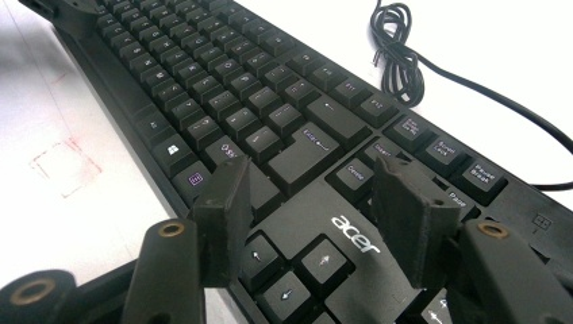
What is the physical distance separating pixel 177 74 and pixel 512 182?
0.192m

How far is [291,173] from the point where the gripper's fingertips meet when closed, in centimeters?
2.6

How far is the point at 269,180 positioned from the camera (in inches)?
5.39

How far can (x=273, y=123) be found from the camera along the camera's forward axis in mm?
156

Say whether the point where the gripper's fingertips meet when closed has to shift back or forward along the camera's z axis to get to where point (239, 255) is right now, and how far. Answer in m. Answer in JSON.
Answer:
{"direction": "back", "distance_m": 0.031}

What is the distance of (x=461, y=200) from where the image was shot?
12.6cm

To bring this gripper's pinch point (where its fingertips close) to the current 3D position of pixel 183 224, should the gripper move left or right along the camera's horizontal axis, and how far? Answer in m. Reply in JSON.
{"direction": "left", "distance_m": 0.033}

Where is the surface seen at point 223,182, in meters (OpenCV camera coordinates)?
(-0.017, 0.006, 0.081)

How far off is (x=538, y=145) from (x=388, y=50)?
10.7 cm

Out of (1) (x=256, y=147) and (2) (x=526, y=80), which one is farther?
(2) (x=526, y=80)

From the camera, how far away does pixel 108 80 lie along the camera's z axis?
7.56 inches

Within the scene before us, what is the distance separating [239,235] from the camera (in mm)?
81

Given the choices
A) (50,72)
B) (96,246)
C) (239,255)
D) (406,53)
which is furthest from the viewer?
(50,72)

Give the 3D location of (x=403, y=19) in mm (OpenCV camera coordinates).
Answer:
(94, -114, 233)

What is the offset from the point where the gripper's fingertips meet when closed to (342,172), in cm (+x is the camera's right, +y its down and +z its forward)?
(1.7, -0.2, 2.3)

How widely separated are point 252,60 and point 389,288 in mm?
149

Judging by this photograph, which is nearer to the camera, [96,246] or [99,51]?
[96,246]

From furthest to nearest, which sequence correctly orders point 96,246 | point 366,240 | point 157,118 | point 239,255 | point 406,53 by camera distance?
point 406,53, point 157,118, point 96,246, point 366,240, point 239,255

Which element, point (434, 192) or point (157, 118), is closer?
point (434, 192)

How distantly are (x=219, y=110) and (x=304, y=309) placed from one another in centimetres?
11.0

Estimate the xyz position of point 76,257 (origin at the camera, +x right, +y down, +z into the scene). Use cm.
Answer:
(-10.1, 4.6, 14.0)

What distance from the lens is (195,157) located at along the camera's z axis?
5.90 inches

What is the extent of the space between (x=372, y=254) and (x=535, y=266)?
0.066 m

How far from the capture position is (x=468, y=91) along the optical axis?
7.57 inches

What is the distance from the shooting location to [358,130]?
14.8cm

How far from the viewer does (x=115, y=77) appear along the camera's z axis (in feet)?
0.633

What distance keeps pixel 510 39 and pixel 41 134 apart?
0.344 metres
